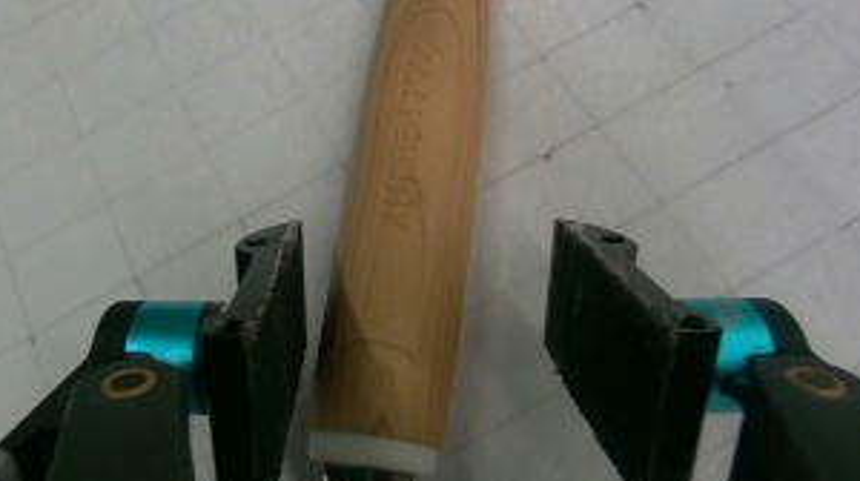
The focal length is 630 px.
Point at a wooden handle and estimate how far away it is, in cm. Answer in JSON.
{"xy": [388, 356], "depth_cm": 9.4}
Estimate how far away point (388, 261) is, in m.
0.100
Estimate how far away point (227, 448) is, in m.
0.069
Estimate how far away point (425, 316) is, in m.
0.097
